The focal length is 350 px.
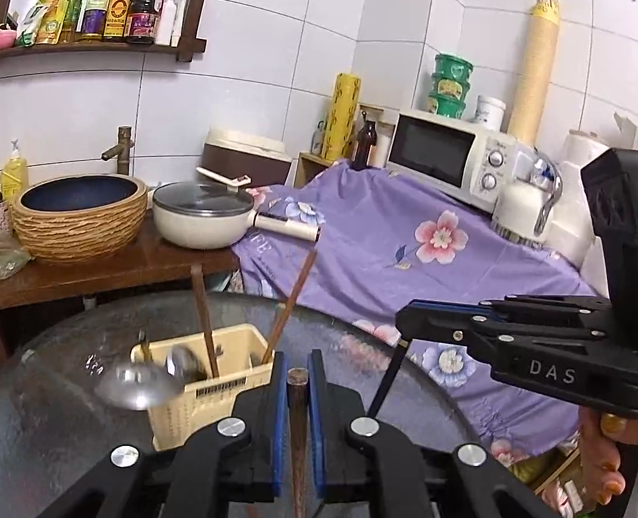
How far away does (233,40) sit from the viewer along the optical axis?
1.043m

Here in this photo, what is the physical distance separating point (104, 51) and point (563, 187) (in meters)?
1.449

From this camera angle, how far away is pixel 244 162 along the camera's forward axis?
3.403 ft

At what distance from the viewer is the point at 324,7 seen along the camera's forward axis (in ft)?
3.871

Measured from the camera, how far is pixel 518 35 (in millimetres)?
1017

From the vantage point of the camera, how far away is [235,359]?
0.394m

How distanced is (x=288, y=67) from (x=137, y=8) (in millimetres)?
661

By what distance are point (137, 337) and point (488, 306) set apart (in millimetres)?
564

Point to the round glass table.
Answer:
(36, 433)

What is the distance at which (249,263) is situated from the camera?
928mm

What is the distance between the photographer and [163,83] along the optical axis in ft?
3.179

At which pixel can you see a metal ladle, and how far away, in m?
[138,388], 0.189 m

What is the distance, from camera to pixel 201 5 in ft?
2.875

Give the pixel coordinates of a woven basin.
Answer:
(82, 219)

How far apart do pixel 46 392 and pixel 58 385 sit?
0.98 inches

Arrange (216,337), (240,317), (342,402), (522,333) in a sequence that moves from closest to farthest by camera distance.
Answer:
(342,402)
(522,333)
(216,337)
(240,317)

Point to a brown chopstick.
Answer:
(300, 455)

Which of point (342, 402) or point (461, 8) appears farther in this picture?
point (461, 8)

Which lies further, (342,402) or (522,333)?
(522,333)

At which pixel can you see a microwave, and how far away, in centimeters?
[448, 157], 104.3 centimeters

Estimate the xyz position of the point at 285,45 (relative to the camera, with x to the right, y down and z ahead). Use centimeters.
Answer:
(-12.1, -84.9, 117.6)

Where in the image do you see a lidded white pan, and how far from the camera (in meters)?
(203, 222), 0.815 meters

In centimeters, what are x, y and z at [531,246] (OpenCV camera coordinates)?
(57.3, -3.7, 80.6)
